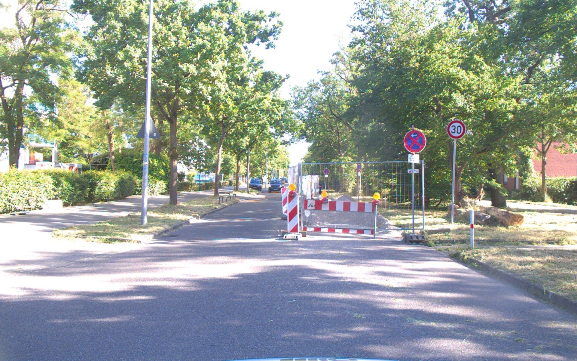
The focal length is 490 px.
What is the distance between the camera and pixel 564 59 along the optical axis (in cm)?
1535

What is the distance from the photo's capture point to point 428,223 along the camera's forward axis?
15.3 m

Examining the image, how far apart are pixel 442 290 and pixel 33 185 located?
1700 centimetres

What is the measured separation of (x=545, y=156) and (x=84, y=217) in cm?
3870

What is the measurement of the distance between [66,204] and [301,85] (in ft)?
105

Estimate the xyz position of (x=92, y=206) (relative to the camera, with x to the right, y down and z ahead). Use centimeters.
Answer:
(-976, 134, 2361)

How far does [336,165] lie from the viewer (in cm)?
5778

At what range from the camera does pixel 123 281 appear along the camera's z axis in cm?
764

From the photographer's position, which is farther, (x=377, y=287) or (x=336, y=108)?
(x=336, y=108)

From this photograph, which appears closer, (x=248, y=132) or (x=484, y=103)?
(x=484, y=103)

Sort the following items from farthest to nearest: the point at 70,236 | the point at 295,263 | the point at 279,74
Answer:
the point at 279,74 → the point at 70,236 → the point at 295,263

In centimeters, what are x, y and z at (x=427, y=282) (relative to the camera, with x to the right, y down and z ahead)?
(208, 155, 753)

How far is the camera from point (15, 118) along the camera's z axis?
2537cm

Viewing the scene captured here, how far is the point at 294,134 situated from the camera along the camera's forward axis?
162 ft

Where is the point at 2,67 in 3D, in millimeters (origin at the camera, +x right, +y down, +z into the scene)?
(-13425, -4844, 22408)

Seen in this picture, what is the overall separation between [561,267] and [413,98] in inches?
482

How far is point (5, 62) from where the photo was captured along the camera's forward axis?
2227cm

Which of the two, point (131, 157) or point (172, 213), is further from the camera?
point (131, 157)

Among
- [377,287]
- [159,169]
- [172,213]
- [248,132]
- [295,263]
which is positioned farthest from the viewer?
[248,132]

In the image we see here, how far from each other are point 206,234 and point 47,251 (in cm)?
465

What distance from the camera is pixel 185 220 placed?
18047 mm

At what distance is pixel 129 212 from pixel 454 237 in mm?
14107

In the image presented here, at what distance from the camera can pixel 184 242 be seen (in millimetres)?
12834
